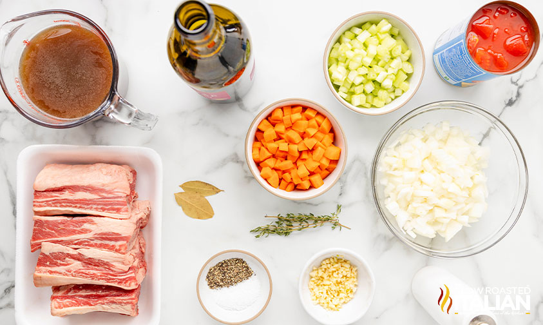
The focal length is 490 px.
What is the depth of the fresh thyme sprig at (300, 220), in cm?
60.2
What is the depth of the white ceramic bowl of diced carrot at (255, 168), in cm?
56.3
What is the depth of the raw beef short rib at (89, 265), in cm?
54.5
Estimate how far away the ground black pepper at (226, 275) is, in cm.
59.1
